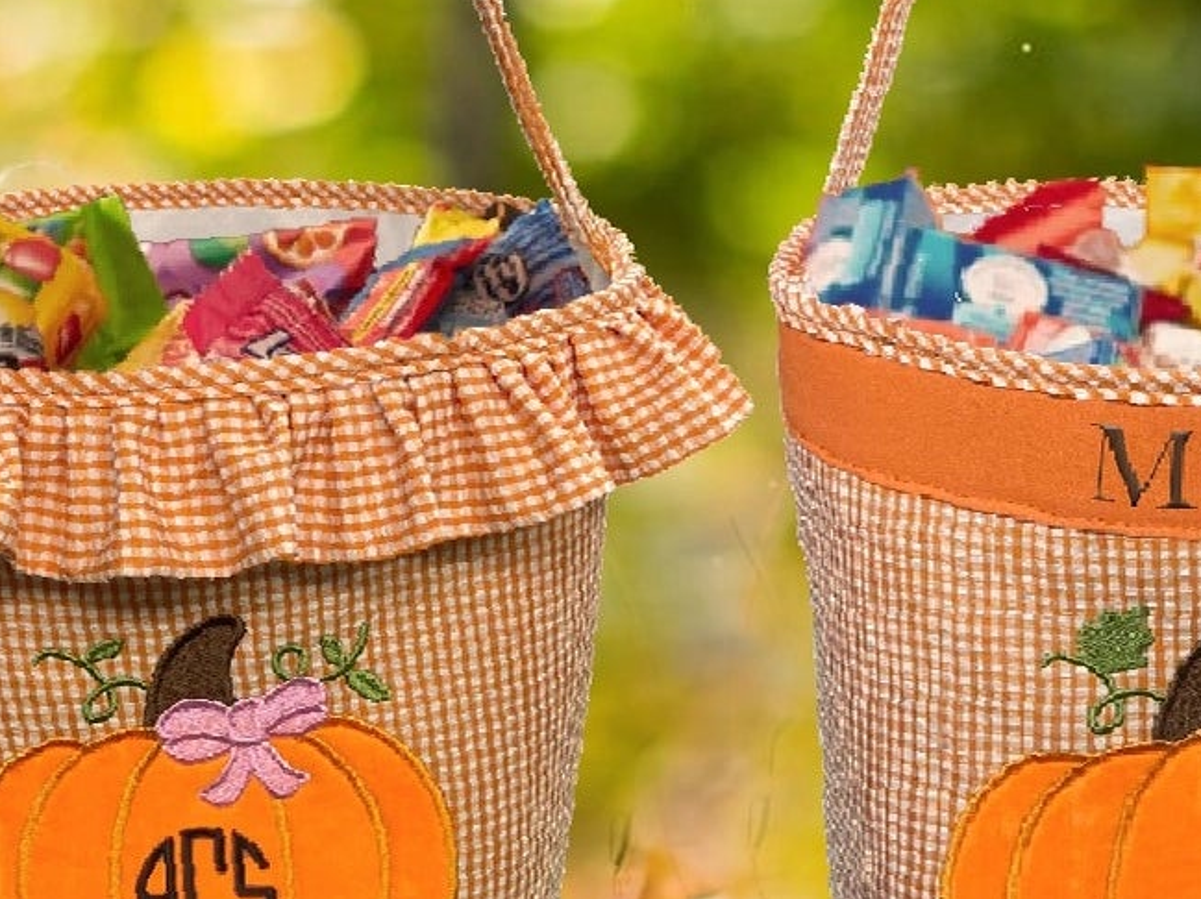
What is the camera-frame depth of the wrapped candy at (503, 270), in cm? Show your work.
Edges: (427, 330), (572, 239)
True span parallel to the image plane: about 14.4 cm
Apparent span = sqrt((572 - 427)^2 + (330 - 239)^2) = 171 px
Focal length: about 3310 px
Distance = focal length * true span / apparent span = 3310 * 14.4 / 171 = 278.7 cm
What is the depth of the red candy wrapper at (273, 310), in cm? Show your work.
Edges: (185, 337), (342, 337)
True span parallel to the image plane: about 13.0 cm
Apparent span = 342 - 185 = 157 px
Distance = focal length * true span / apparent span = 3310 * 13.0 / 157 = 274.1 cm
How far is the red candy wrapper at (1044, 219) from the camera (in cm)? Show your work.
Edges: (969, 234), (1118, 266)
True span parallel to the image plane: about 13.3 cm
Apparent span = sqrt((1118 - 969)^2 + (266 - 234)^2) = 152 px
Distance = focal length * true span / apparent span = 3310 * 13.3 / 152 = 289.6 cm
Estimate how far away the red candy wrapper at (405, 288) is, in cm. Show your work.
Edges: (344, 342), (492, 234)
True span parallel to the image plane: about 15.3 cm
Apparent span = sqrt((492 - 344)^2 + (342 - 234)^2) = 183 px
Distance = focal length * true span / apparent span = 3310 * 15.3 / 183 = 276.7 cm
